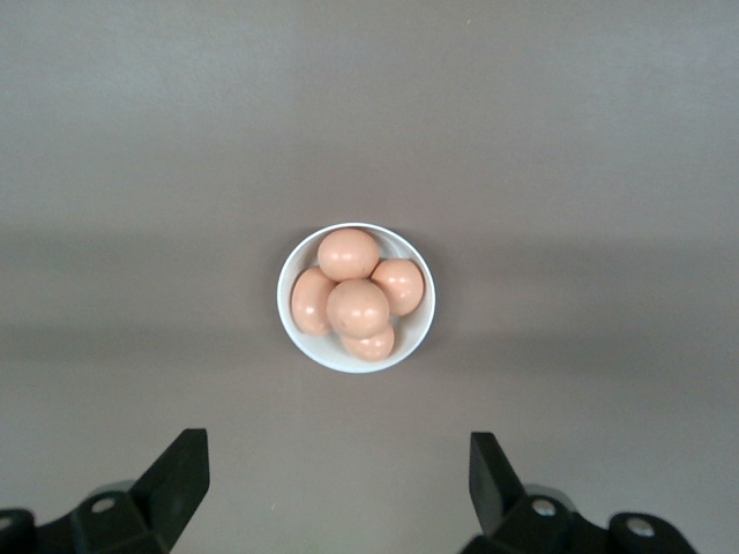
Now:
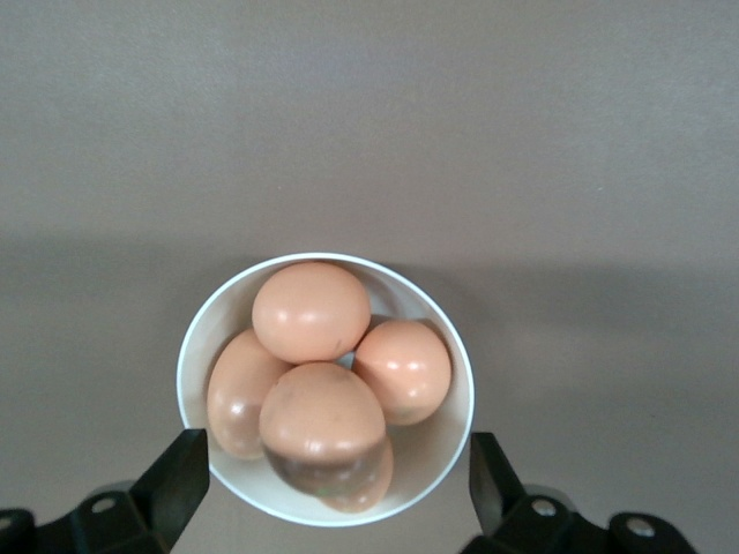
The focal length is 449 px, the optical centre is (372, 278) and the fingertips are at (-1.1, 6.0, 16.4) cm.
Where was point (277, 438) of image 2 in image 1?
[338, 314]
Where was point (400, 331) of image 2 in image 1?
[395, 263]
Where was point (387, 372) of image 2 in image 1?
[389, 283]
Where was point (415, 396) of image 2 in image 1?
[403, 297]
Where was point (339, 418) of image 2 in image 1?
[367, 298]
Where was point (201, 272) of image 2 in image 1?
[280, 238]
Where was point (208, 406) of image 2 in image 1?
[293, 311]
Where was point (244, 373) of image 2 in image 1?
[312, 289]
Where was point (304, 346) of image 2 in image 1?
[345, 271]
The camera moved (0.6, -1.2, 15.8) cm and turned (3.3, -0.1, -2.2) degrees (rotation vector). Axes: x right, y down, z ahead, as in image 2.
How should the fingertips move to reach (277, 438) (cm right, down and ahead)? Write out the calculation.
Same point in image 1: (338, 314)
Lens distortion: small
With the camera's turn undone = (338, 314) rotated by (-3.3, 0.1, 2.2) degrees = (337, 339)
Disparity in y = 339 - 438 = -99 px
Pixels from centre = 339 - 278 = 61 px
Depth = (focal length × move down - pixels from centre × move ahead) / disparity = (449 × (-1.2) - 61 × 15.8) / (-99) = (-538.8 - 963.8) / (-99) = -1502.6 / (-99) = 15.2 cm
Right of the camera = (x - centre x) × depth / focal length = (277 - 372) × 15.2 / 449 = -3.2 cm
Down from the camera = (y - centre y) × depth / focal length = (438 - 278) × 15.2 / 449 = 5.4 cm
Offset = (right, down, depth) - fingertips = (-3.2, 5.4, 15.2) - (-1.1, 6.0, 16.4) = (-2.1, -0.6, -1.2) cm
Would the fingertips close on that exact spot? maybe
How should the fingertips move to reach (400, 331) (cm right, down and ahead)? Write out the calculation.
Same point in image 1: (395, 263)
Lens distortion: small
With the camera's turn undone = (395, 263) rotated by (-3.3, 0.1, 2.2) degrees = (396, 290)
Disparity in y = 290 - 331 = -41 px
Pixels from centre = 290 - 278 = 12 px
Depth = (focal length × move down - pixels from centre × move ahead) / disparity = (449 × (-1.2) - 12 × 15.8) / (-41) = (-538.8 - 189.6) / (-41) = -728.4 / (-41) = 17.8 cm
Right of the camera = (x - centre x) × depth / focal length = (400 - 372) × 17.8 / 449 = 1.1 cm
Down from the camera = (y - centre y) × depth / focal length = (331 - 278) × 17.8 / 449 = 2.1 cm
Offset = (right, down, depth) - fingertips = (1.1, 2.1, 17.8) - (-1.1, 6.0, 16.4) = (2.2, -3.9, 1.4) cm
Would the fingertips close on that exact spot? no
